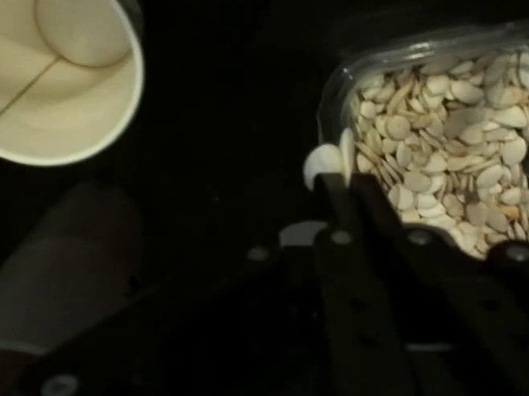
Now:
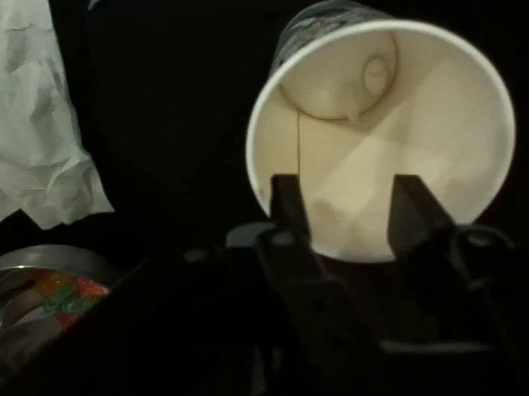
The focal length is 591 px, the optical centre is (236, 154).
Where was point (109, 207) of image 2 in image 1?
out of view
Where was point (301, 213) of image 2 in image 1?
on the gripper
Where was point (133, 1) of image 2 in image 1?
out of view
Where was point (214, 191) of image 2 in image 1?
out of view
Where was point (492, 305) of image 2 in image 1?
on the gripper
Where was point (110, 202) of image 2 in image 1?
out of view
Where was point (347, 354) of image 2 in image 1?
on the gripper
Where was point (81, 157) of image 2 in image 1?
out of view
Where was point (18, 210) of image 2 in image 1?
out of view
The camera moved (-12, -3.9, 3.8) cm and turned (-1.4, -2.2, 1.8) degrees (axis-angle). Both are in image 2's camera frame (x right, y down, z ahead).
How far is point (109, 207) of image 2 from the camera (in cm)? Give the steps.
Same point in image 1: out of view, so can't triangulate
Depth by eye ≈ 33.1 cm
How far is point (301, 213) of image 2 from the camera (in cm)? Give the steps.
Same point in image 1: it moves with the camera, so can't triangulate
Depth by eye ≈ 14.3 cm
